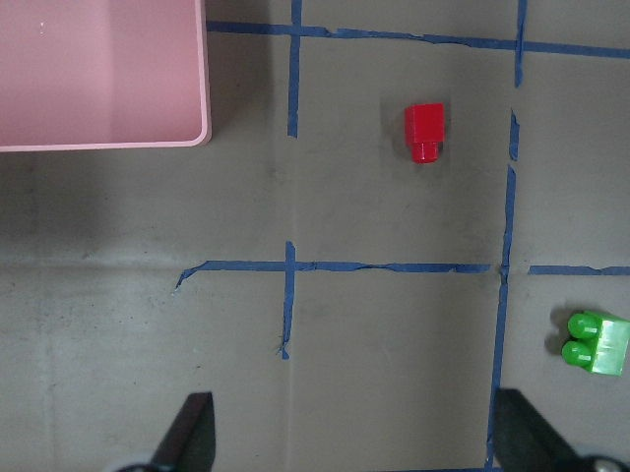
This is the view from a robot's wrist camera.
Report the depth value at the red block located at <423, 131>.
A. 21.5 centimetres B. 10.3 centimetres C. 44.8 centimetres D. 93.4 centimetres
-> C.
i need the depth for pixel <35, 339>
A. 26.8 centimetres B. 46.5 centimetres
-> B.
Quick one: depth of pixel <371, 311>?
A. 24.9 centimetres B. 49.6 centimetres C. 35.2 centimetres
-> B.
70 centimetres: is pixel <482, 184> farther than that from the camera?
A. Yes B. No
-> B.
